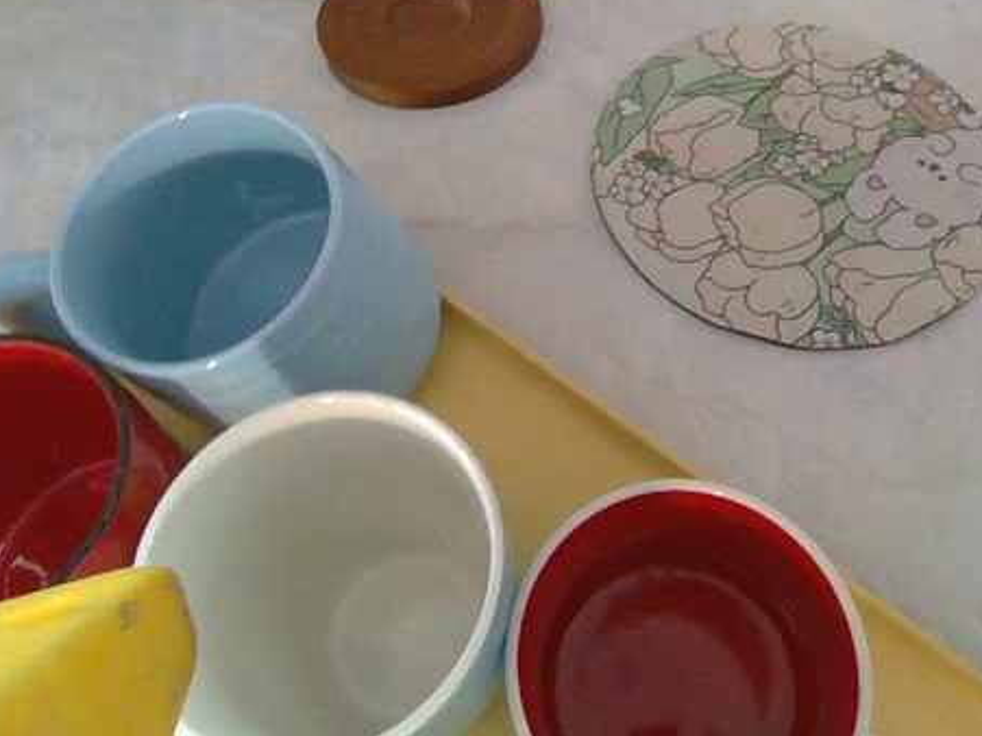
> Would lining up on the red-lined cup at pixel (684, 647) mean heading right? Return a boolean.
true
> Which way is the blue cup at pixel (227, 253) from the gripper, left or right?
left
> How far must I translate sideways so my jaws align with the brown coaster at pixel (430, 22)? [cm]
8.6 to the left
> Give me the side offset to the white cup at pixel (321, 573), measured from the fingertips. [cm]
8.7 to the left
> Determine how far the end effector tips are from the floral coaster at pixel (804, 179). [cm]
30.5
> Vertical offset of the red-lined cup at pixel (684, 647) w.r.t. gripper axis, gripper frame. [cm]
14.6 down
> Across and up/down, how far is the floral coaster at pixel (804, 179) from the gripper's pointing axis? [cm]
8.7 to the right and 5.0 down
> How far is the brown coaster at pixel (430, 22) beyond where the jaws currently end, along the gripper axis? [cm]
36.6
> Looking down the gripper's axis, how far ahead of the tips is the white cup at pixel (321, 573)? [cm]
12.8
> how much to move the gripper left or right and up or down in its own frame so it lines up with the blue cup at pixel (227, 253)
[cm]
14.7 to the left and 6.2 down
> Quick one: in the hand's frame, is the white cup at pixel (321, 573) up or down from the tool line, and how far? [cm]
12.2 down
